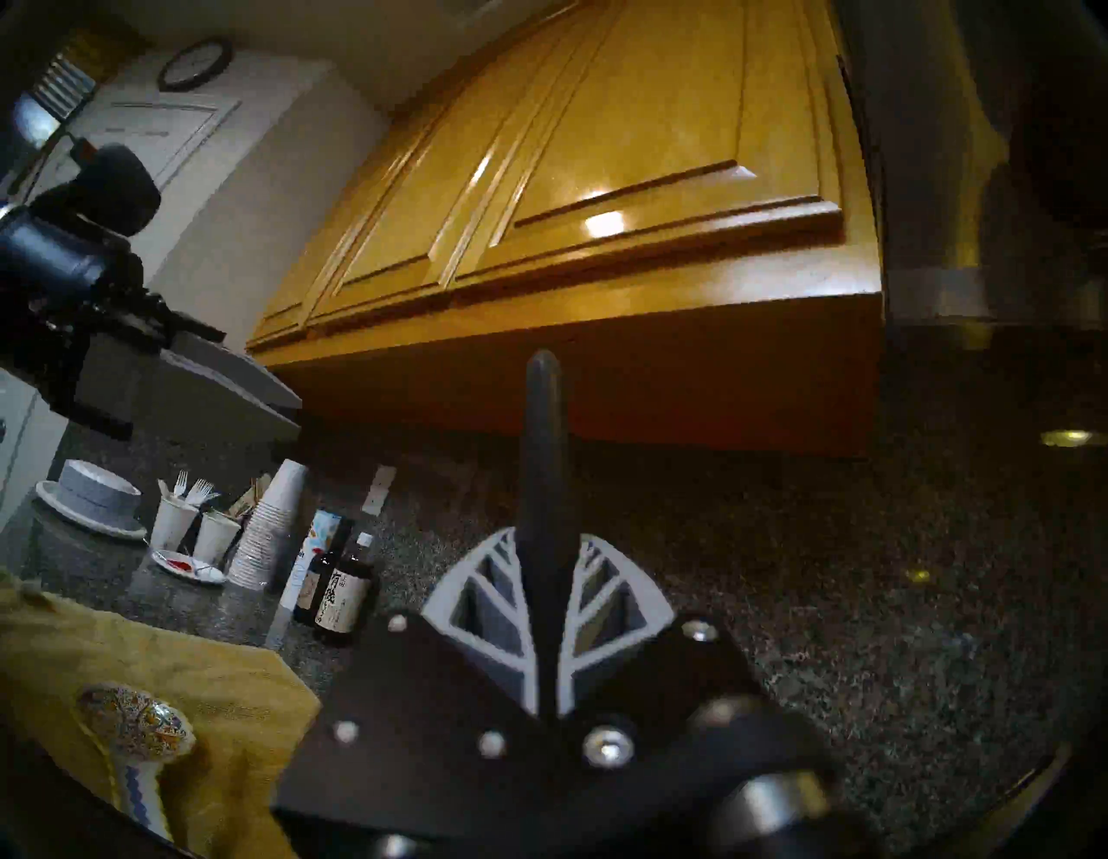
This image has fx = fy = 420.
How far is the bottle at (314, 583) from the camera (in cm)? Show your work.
Real size ≈ 21.9 cm
Endpoints: (299, 621), (343, 517)
Apparent size = sqrt((343 - 299)^2 + (621 - 517)^2) = 113 px
Depth = focal length * real size / apparent size = 420 * 21.9 / 113 = 81.4 cm
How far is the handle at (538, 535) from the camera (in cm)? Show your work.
Real size ≈ 1.8 cm
Endpoints: (515, 535), (579, 535)
Apparent size = 579 - 515 = 64 px
Depth = focal length * real size / apparent size = 420 * 1.8 / 64 = 11.8 cm
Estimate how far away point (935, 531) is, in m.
0.364
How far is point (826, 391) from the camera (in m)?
0.350
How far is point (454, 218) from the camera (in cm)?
58.9
